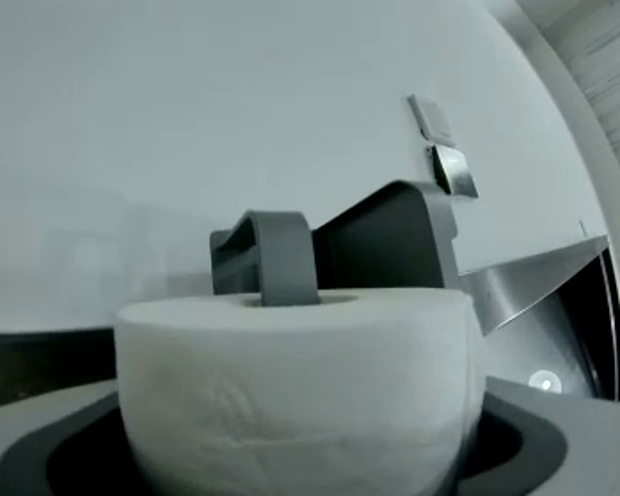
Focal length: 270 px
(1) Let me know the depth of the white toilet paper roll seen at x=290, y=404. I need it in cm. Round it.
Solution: 7 centimeters.
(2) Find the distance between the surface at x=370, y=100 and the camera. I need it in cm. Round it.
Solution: 45 centimeters.
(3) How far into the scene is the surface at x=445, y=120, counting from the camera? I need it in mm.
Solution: 577 millimeters.
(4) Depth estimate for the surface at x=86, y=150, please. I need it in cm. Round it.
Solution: 21 centimeters.
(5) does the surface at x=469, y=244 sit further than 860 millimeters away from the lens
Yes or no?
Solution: No.
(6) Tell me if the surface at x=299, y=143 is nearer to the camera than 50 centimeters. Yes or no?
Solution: Yes.
